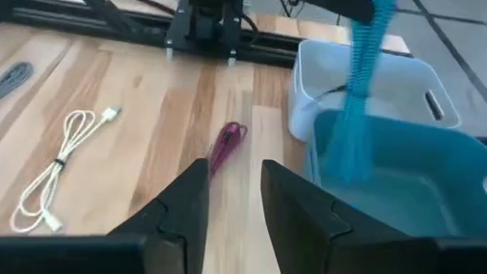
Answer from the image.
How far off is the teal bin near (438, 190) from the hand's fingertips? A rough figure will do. roughly 0.39 metres
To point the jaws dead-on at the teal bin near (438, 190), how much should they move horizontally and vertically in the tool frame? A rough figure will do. right: 0.27 metres; down: 0.16 metres
